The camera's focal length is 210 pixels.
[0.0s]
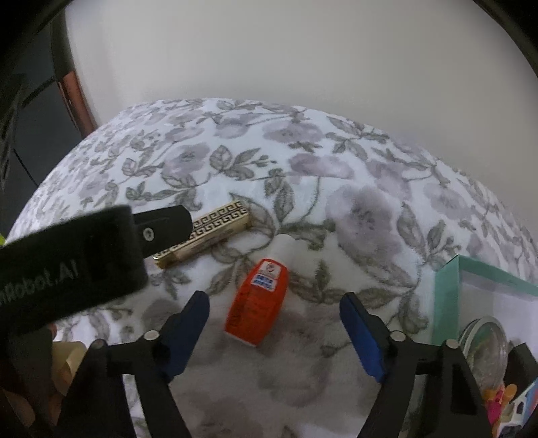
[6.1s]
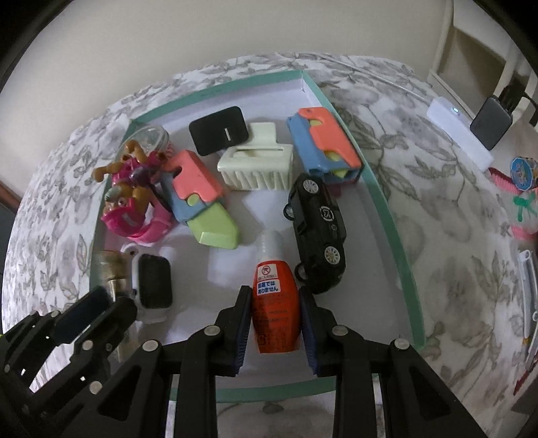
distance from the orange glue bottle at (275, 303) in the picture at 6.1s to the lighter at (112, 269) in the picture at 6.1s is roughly 10.4 cm
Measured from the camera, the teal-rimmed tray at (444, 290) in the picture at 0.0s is 10.9 cm away.
